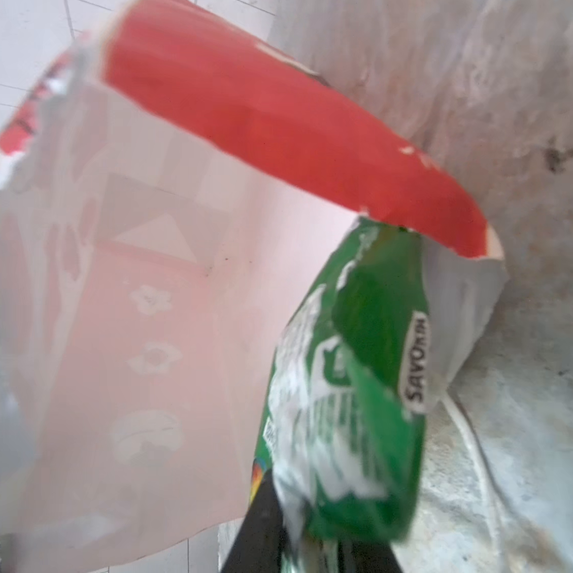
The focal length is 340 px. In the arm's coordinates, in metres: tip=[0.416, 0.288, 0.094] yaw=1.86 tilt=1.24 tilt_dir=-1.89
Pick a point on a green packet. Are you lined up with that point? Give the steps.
Green packet: at (344, 487)
Spot straight below the gripper: (491, 448)
Gap right in the picture ~ 0.033 m (measured in the arm's xy plane; from this camera angle, the point appears left of the landing spot)
Gap up in the picture ~ 0.014 m (measured in the arm's xy plane; from this camera angle, the point appears below the landing spot)
Picture right, in the arm's axes = (cos(yaw), sin(yaw)) = (cos(1.86), sin(1.86)) = (-0.285, 0.958)
Picture up, in the arm's axes = (-sin(yaw), cos(yaw)) = (-0.958, -0.285)
Move = gap right * picture right + gap up * picture up = 0.033 * (-0.285, 0.958) + 0.014 * (-0.958, -0.285) = (-0.023, 0.028) m
Goal = tip + move = (0.416, 0.288) + (-0.023, 0.028) = (0.393, 0.316) m
Length of the move = sqrt((-0.023)**2 + 0.028**2) = 0.036 m
Lined up (within 0.02 m)? 0.036 >= 0.02, so no
